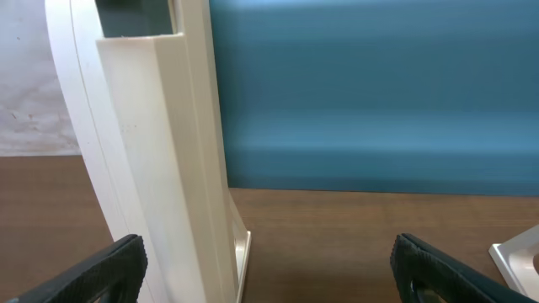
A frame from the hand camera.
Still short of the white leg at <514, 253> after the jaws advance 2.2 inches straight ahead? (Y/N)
Y

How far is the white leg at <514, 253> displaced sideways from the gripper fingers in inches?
right: 9.2 inches

